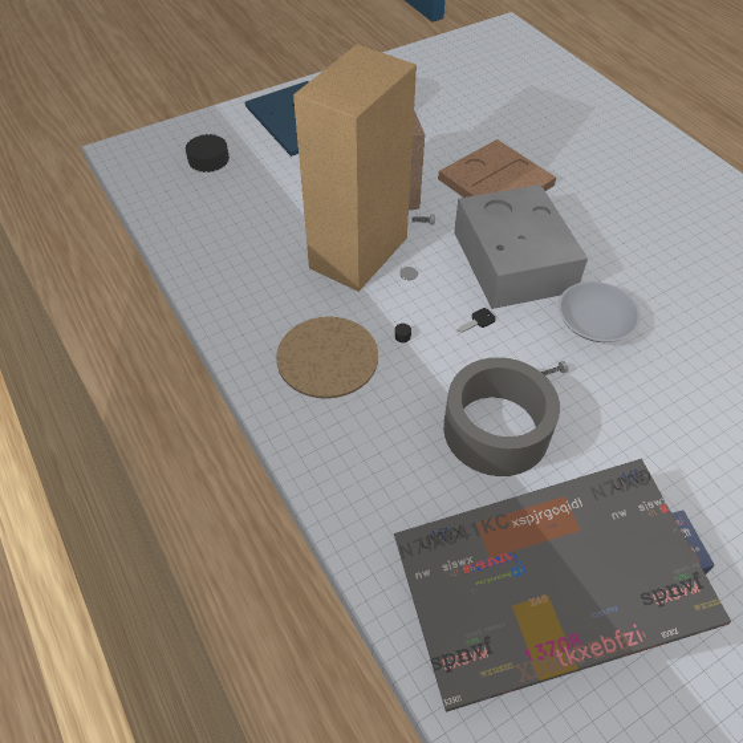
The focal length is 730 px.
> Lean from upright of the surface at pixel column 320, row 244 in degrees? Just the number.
0
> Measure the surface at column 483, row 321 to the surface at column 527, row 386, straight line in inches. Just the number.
4.6
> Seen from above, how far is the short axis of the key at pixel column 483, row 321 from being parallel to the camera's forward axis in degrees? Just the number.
32
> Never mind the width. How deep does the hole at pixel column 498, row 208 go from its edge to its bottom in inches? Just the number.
0.2
